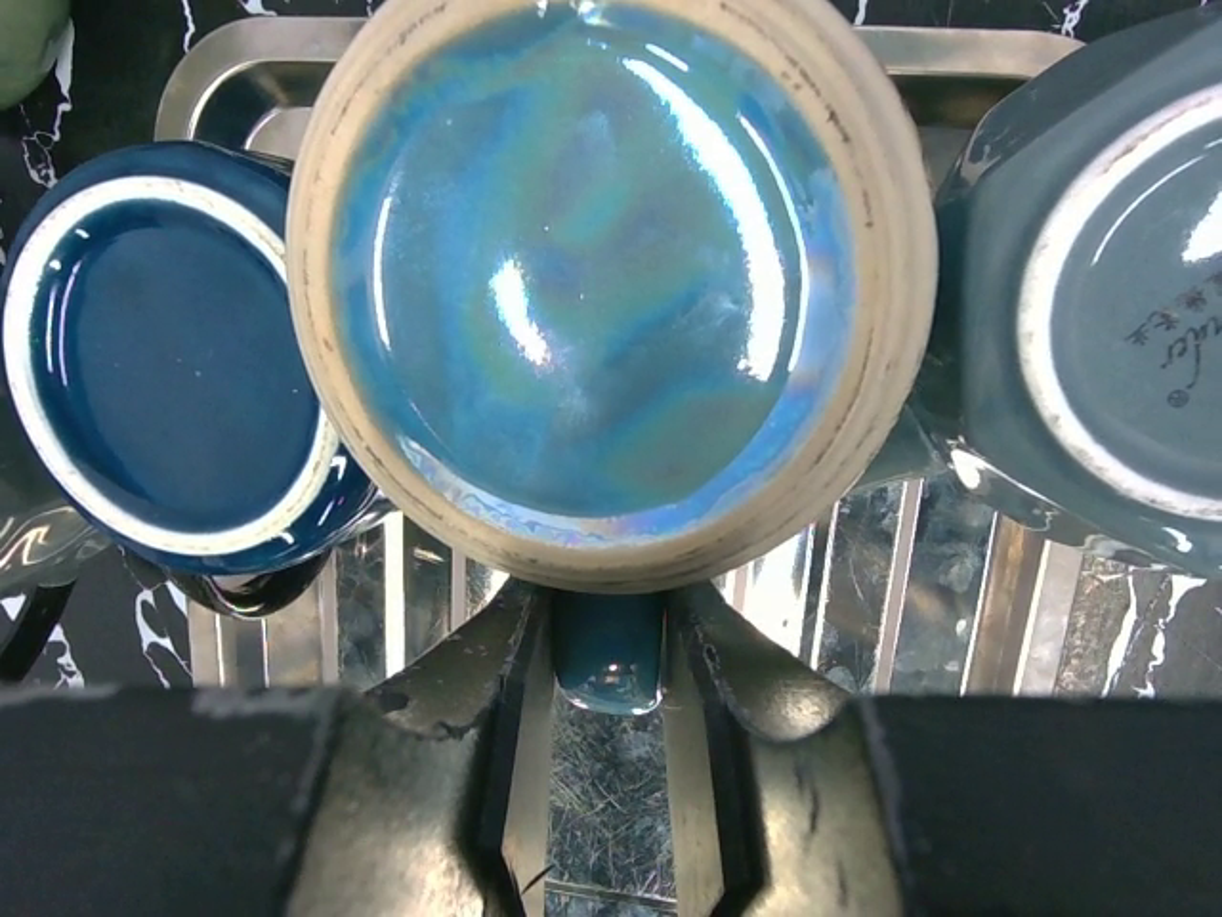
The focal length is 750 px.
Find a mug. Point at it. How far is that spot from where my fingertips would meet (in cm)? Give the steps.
Where the fingertips would meet: pixel (609, 564), depth: about 14.9 cm
Mug: pixel (1072, 377), depth: about 8.7 cm
Ahead = object depth - fingertip depth = 8.7 - 14.9 = -6.2 cm
Right of the fingertips: about 5.5 cm
Down from the fingertips: about -3.0 cm
Distance = sqrt(ahead^2 + right^2 + down^2) = sqrt((-6.2)^2 + 5.5^2 + (-3.0)^2) = 8.8 cm
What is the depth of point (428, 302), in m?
0.096
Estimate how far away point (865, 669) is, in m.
0.218
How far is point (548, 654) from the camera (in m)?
0.098
